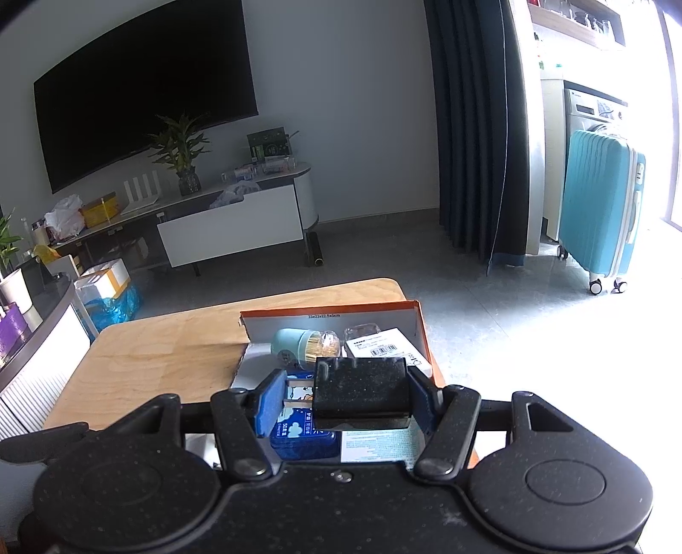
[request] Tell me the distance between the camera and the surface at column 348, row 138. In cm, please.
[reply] 145.1
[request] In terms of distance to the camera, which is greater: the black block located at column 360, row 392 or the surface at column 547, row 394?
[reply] surface at column 547, row 394
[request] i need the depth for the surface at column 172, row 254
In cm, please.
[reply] 127.1
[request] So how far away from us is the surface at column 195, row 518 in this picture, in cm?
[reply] 3.8
